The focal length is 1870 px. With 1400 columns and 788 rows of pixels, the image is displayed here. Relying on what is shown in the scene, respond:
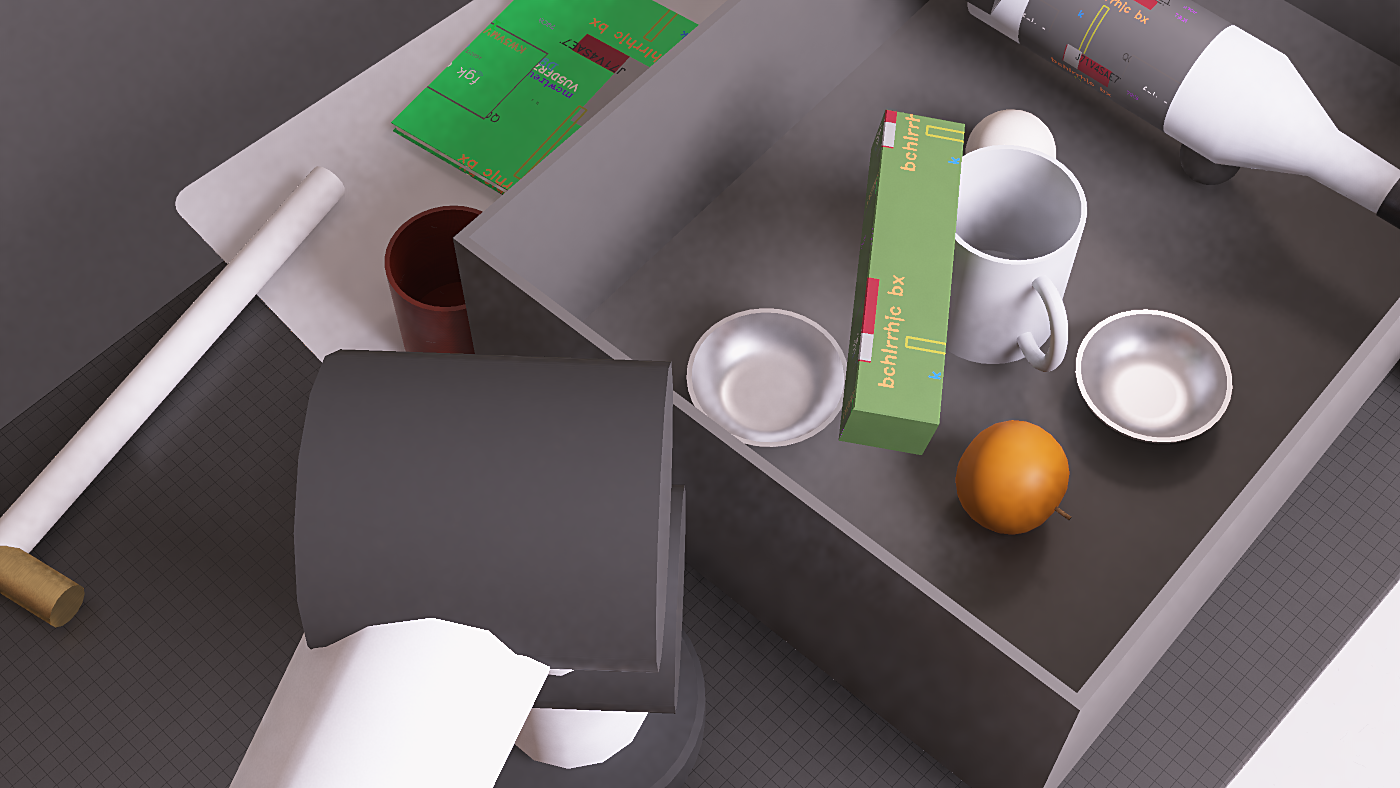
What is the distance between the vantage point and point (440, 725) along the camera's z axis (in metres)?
0.611

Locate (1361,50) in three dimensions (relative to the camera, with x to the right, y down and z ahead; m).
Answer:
(0.449, -0.233, 1.267)

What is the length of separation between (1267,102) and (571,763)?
1.839ft

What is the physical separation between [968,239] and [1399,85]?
333 millimetres

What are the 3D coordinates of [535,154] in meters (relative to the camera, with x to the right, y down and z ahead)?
(-0.107, -0.155, 1.212)

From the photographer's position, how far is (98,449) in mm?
1084

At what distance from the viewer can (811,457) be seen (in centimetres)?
110.3

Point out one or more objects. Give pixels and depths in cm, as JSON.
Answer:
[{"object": "book", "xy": [535, 82], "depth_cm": 124.3}, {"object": "bowl", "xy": [768, 376], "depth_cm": 112.7}]

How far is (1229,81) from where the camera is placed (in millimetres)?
1109

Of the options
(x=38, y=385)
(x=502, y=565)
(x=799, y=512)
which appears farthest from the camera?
(x=38, y=385)

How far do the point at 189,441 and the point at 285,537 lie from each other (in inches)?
3.57

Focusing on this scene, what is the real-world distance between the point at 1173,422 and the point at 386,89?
558mm

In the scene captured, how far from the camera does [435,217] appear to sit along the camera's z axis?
1106 mm

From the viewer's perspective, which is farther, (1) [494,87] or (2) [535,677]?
(1) [494,87]

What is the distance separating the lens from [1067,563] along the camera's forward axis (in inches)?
42.04

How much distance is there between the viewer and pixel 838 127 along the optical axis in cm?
123.2

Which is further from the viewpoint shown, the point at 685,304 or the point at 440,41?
the point at 440,41

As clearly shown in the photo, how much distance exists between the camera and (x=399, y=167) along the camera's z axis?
1218 millimetres
